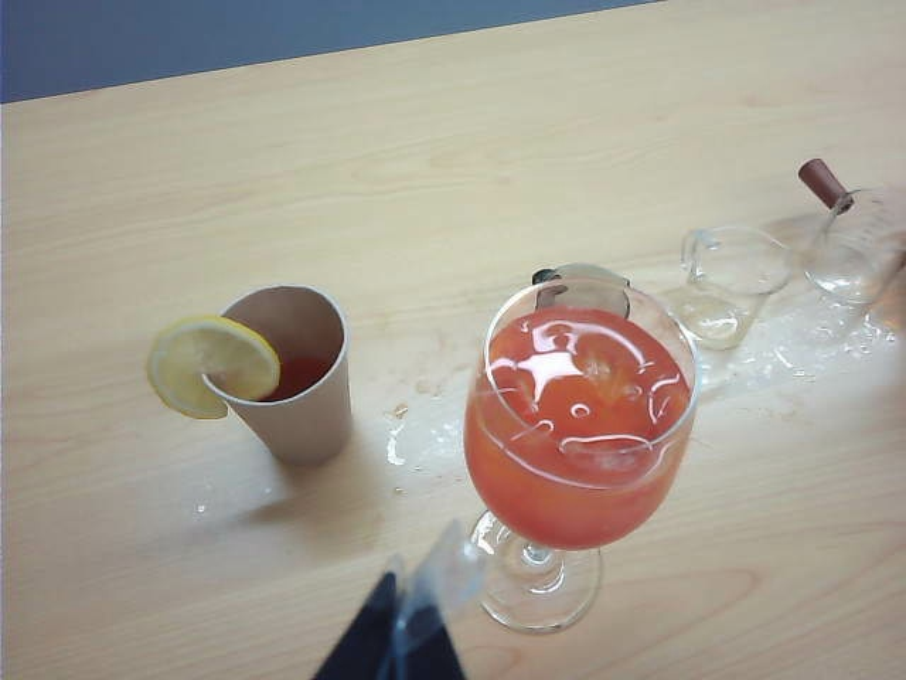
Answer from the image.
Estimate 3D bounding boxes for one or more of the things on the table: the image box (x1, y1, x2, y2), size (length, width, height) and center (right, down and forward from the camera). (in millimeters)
wine glass: [464, 273, 699, 632]; [79, 69, 191]; [44, 65, 279] mm

